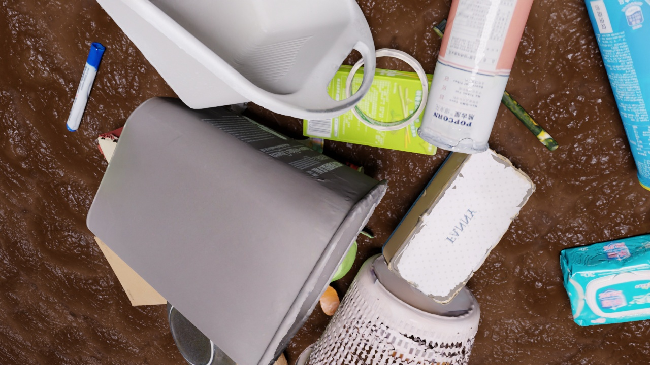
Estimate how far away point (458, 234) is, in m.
0.48
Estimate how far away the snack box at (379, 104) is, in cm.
52.4
